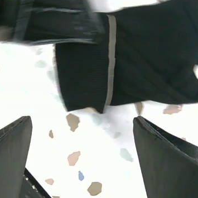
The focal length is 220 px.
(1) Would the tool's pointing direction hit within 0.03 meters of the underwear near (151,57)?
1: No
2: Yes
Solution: 1
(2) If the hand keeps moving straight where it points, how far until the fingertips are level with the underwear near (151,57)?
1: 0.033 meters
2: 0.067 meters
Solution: 2
